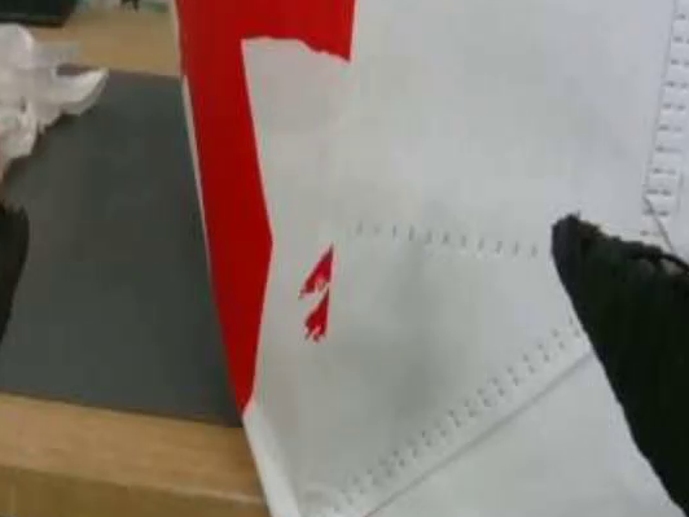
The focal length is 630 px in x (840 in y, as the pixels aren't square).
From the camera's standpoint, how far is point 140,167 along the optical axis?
45.4 cm

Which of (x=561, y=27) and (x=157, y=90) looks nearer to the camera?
(x=561, y=27)

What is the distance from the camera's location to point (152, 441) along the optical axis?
259 millimetres

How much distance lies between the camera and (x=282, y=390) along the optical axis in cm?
21.4

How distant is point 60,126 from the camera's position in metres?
0.483

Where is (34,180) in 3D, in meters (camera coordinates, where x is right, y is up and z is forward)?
(-0.215, 0.040, 0.408)

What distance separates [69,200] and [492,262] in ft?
0.994

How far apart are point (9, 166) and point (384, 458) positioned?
0.328 metres

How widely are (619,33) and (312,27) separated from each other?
83mm

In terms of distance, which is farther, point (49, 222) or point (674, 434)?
point (49, 222)

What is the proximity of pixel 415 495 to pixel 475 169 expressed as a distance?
3.35 inches

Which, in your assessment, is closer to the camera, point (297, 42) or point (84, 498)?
point (297, 42)

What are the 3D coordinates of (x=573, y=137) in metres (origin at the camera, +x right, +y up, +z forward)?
(0.064, 0.026, 0.191)

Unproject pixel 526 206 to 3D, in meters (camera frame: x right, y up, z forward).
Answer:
(0.052, 0.012, 0.194)

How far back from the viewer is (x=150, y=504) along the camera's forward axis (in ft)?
0.802

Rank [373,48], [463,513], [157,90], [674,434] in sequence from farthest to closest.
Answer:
[157,90] → [463,513] → [373,48] → [674,434]

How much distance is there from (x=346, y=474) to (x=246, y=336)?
5.0 centimetres

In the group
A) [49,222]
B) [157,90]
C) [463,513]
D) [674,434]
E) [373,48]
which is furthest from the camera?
[157,90]

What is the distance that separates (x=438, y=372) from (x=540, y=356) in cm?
3.1

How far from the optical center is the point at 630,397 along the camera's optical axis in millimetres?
113

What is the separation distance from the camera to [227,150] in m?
0.213

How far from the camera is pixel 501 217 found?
19.4 cm

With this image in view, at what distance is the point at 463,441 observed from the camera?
214mm
